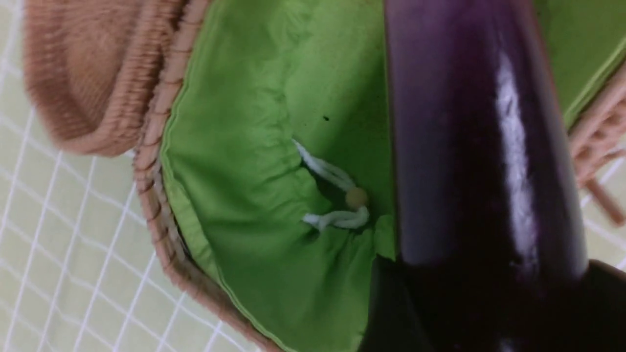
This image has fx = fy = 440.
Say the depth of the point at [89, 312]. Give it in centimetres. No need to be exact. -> 42
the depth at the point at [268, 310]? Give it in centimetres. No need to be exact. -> 20
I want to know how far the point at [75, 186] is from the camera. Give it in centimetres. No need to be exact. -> 39
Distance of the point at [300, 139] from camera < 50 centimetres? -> yes
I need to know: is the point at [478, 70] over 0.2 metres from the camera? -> no
